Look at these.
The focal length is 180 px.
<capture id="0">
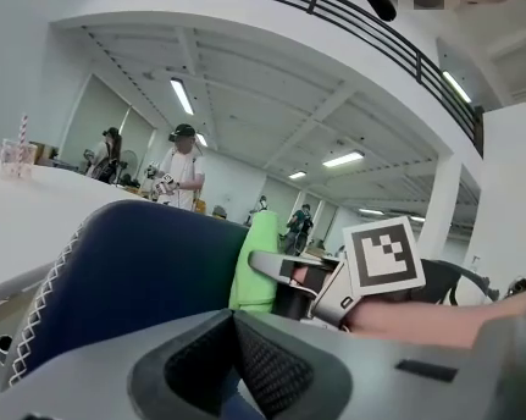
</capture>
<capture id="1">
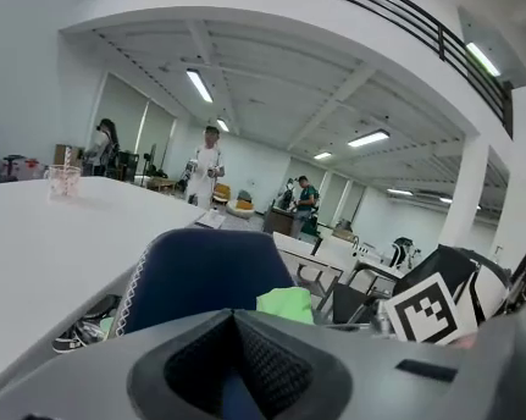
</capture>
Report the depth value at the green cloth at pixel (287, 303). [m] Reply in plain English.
The green cloth at pixel (287, 303) lies at roughly 0.25 meters from the camera.
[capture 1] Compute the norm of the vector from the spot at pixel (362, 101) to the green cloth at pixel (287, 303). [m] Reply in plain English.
The vector from the spot at pixel (362, 101) to the green cloth at pixel (287, 303) has a length of 3.25 meters.
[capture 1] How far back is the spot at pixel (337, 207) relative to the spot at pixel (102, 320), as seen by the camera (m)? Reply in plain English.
The additional distance from the camera to the spot at pixel (337, 207), beyond the spot at pixel (102, 320), is 4.85 meters.
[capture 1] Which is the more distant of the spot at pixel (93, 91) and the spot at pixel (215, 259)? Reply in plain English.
From the camera's viewpoint, the farther of the spot at pixel (93, 91) and the spot at pixel (215, 259) is the spot at pixel (93, 91).
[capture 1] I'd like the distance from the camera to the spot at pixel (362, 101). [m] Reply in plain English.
The spot at pixel (362, 101) is at a depth of 2.51 meters.
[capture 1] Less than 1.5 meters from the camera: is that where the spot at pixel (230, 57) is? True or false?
false
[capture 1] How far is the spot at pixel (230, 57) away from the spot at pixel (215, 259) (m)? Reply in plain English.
From the spot at pixel (230, 57) to the spot at pixel (215, 259) it is 3.11 meters.
